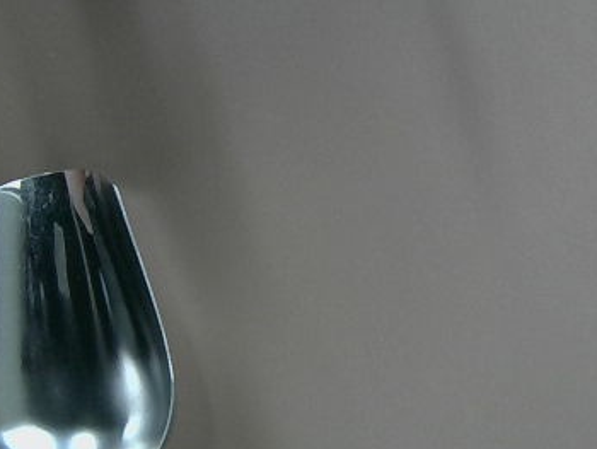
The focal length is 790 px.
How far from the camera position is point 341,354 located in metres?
0.368

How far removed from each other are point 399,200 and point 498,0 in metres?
0.103

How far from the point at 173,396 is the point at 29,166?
13.0 centimetres

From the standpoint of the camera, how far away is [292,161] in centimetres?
37.0

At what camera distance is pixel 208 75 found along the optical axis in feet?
1.225

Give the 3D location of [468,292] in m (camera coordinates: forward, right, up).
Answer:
(0.361, 0.079, -0.032)

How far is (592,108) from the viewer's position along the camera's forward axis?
0.354 meters

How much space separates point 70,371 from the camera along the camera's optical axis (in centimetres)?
34.8

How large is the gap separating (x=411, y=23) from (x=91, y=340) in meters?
0.201

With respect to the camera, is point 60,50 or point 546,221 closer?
point 546,221

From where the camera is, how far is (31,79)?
0.382 metres

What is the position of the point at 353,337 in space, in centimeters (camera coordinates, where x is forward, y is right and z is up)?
(36.7, 2.6, -5.3)

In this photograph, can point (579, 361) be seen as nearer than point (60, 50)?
Yes

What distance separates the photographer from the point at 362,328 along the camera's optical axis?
366 mm

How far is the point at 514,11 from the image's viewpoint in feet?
1.175

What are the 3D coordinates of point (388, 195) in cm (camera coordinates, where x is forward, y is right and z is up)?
(36.5, 4.2, 1.4)

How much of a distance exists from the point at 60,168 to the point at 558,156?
0.231 m

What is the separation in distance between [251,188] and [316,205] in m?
0.031

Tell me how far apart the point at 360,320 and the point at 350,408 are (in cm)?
4.2

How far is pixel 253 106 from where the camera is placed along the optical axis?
0.371 metres
